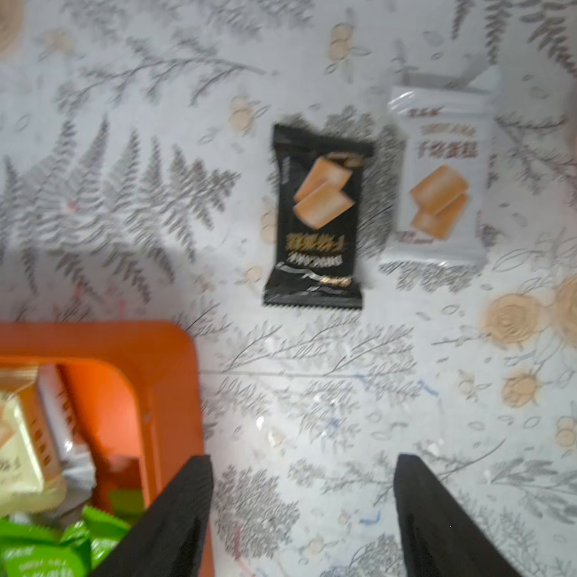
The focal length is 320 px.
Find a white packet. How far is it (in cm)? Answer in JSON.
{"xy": [444, 119], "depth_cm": 15.3}
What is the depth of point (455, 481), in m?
0.193
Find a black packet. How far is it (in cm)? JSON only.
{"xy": [312, 273], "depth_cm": 16.7}
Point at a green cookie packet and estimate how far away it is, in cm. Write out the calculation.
Position in the image: (94, 535)
Edge pixels: (79, 551), (110, 515)
Span in the image = sqrt((110 - 79)**2 + (551 - 515)**2) = 48 px
Actual span ~ 2.7 cm
Distance = focal length * actual span / span in the image = 320 * 2.7 / 48 = 18.0 cm
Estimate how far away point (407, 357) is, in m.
0.185
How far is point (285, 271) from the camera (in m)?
0.168
